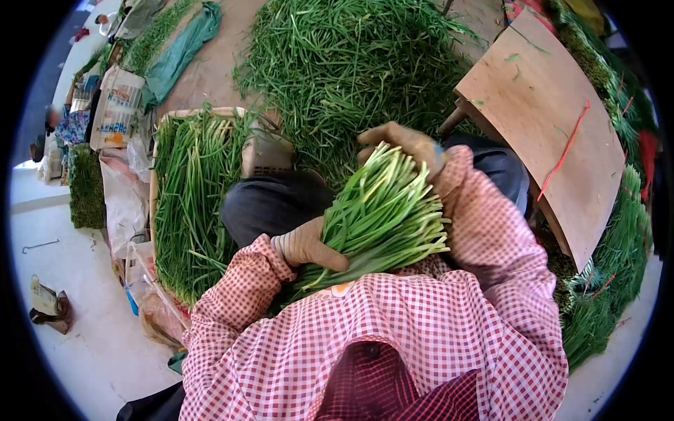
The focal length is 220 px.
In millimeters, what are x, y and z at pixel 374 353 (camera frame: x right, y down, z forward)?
(33, 136, 163)

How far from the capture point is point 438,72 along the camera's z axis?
62.8 centimetres

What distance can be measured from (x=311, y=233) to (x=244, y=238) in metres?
0.153

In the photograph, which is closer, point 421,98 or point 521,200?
point 521,200

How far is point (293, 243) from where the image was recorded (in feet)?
1.007

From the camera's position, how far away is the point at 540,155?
10.93 inches

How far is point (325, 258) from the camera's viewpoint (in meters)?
0.289

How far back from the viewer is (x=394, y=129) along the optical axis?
25.4cm

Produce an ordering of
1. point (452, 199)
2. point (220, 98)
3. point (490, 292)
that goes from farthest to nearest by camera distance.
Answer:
point (220, 98) > point (452, 199) > point (490, 292)

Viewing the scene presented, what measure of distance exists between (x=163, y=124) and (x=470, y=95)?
33.43 inches

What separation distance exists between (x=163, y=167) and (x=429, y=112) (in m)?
0.960

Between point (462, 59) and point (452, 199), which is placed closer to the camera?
point (452, 199)

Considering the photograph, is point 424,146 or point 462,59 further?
point 462,59

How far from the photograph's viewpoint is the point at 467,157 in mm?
253

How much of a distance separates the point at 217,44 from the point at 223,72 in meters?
0.272

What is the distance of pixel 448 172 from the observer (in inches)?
9.84

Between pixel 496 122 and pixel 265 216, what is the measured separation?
1.557 feet

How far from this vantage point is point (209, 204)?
0.504 metres

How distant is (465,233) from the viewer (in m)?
0.268

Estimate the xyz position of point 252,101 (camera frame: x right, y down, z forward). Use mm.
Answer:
(-386, -467, 829)

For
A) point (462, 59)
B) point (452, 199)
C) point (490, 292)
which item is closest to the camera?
point (490, 292)

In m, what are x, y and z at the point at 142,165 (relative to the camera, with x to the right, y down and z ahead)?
(-1.179, -0.240, 0.862)

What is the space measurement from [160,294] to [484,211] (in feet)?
3.745
